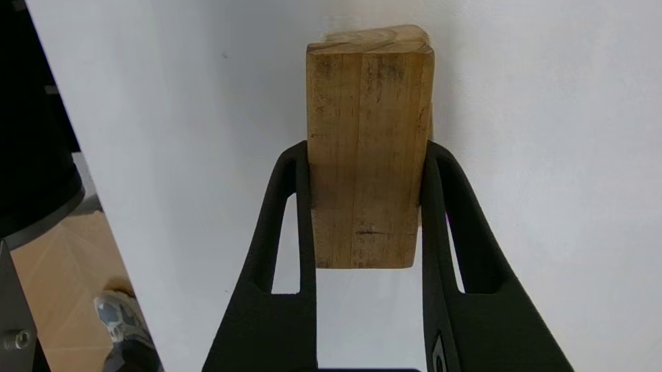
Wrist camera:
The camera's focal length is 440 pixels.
Need the closer of the spot at pixel (610, 50) and the spot at pixel (651, 342) to the camera.
(a) the spot at pixel (610, 50) (b) the spot at pixel (651, 342)
Answer: (a)
Is the camera more than 9 cm away from the spot at pixel (607, 37)?
(a) No (b) Yes
Answer: (b)
Is the spot at pixel (46, 200) set back farther from the camera than the spot at pixel (243, 12)?
(a) Yes (b) No
Answer: (a)
The spot at pixel (10, 368) is how far from the camera?
(a) 34.3 cm (b) 22.1 cm
Answer: (b)
distance camera the spot at pixel (155, 267)
(a) 13.7 cm (b) 19.8 cm
Answer: (b)
